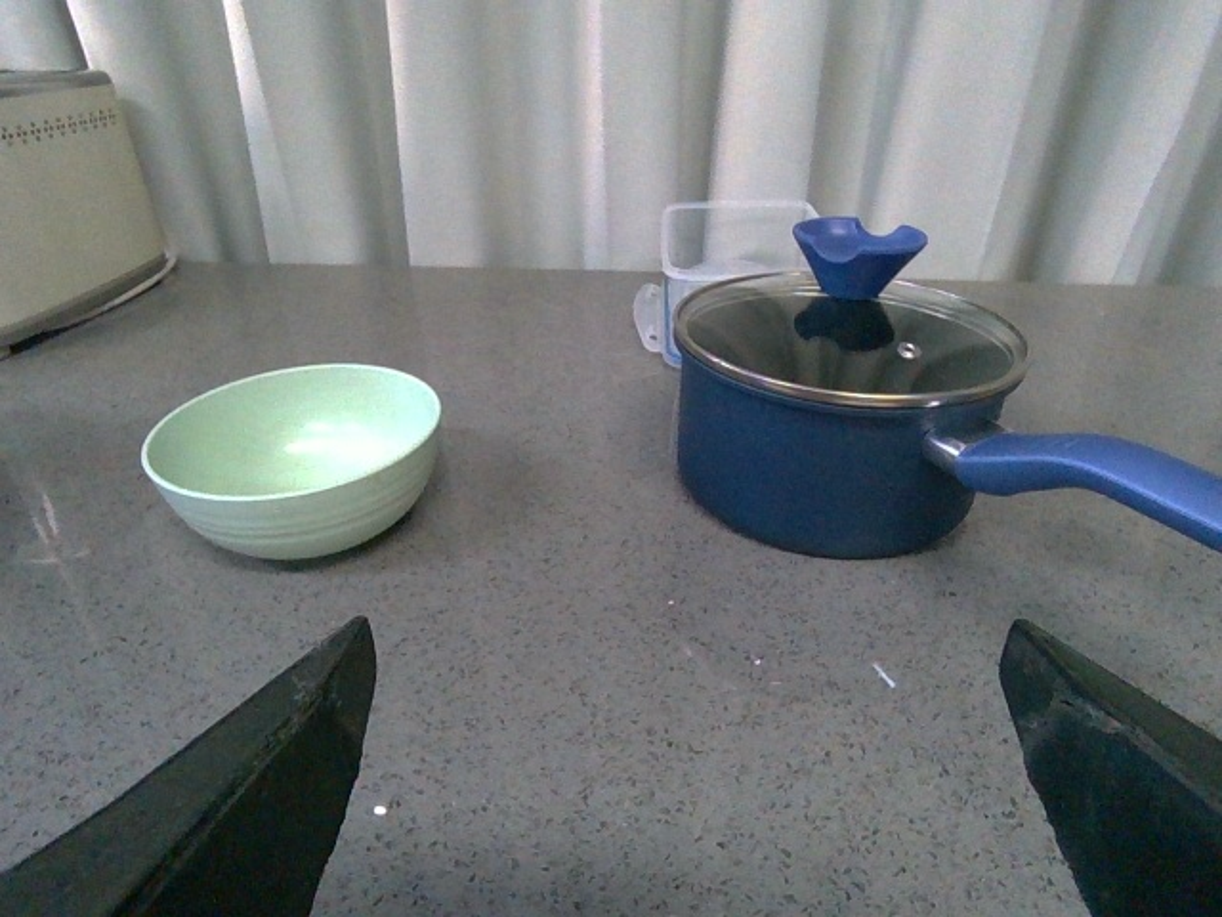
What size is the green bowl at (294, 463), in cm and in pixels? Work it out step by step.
Actual size ~ 12.7 cm
Opposite edges: (142, 462), (434, 462)
Size in the image = 434 - 142 = 292 px
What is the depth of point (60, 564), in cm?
36.4
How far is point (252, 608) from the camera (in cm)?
33.6
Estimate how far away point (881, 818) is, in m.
0.248
